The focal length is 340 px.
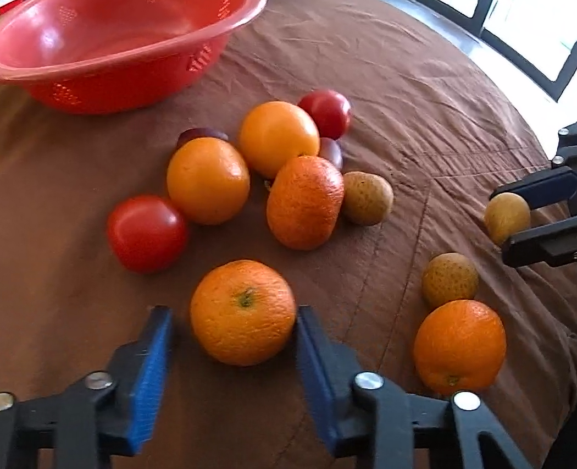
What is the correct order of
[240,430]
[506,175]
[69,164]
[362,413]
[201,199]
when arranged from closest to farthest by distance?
[362,413]
[240,430]
[201,199]
[69,164]
[506,175]

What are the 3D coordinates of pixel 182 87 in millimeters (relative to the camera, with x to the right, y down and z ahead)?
(-61, -88, 182)

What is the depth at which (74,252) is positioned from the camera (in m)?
0.127

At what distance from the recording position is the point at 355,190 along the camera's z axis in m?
0.148

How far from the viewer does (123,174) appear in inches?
6.04

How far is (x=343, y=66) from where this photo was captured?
0.239m

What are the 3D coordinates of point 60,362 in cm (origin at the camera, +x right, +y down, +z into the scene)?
(-8.6, 5.1, 10.3)

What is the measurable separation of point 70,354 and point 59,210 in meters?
0.072

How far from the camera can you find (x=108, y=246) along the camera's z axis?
132mm

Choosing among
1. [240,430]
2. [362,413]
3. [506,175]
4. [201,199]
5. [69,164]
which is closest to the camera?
[362,413]

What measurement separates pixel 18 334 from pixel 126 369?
74mm

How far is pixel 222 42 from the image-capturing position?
0.567ft

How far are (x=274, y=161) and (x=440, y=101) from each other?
177mm

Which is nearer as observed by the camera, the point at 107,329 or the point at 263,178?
the point at 107,329

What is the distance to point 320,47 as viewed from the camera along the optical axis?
252 millimetres

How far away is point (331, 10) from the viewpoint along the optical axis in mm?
308

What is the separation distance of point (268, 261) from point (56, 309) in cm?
9.3

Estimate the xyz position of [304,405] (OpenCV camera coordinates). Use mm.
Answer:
(8, 63, 115)

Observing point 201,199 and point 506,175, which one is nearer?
point 201,199

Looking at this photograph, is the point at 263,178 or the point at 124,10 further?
the point at 124,10

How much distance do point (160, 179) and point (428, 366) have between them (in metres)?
0.143

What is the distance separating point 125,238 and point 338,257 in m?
0.089

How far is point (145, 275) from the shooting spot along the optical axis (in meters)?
0.129
